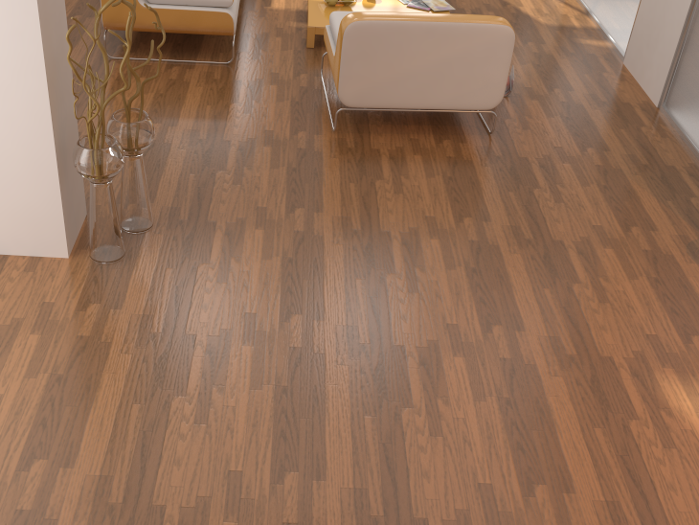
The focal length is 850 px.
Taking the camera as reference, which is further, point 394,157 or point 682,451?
point 394,157

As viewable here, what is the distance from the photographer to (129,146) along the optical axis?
3.45 metres

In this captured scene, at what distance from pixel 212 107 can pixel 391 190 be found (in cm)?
127

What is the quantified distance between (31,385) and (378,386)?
1.23 meters

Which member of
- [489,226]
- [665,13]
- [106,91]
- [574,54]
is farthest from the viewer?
[574,54]

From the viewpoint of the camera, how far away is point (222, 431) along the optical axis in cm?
283

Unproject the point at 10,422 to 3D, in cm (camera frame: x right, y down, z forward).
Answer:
(-113, 53, 277)

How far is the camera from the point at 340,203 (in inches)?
161

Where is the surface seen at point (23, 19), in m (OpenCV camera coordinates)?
(-1.16, -0.86, 2.94)

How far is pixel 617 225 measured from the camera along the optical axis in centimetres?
414

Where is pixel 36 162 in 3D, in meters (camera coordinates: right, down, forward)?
(-1.23, -0.39, 3.27)

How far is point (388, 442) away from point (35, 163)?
68.2 inches

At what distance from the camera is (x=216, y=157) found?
435 centimetres

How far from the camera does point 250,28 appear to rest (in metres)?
5.90

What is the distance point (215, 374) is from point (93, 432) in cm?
49

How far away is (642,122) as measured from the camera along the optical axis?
5.13 m

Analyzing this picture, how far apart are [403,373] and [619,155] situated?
227 cm

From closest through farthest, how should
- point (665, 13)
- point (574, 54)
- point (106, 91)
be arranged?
point (106, 91), point (665, 13), point (574, 54)

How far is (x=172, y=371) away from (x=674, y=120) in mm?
3513

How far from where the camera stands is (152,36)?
563 centimetres

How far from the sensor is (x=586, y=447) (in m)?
2.94

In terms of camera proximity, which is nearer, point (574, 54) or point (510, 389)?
point (510, 389)
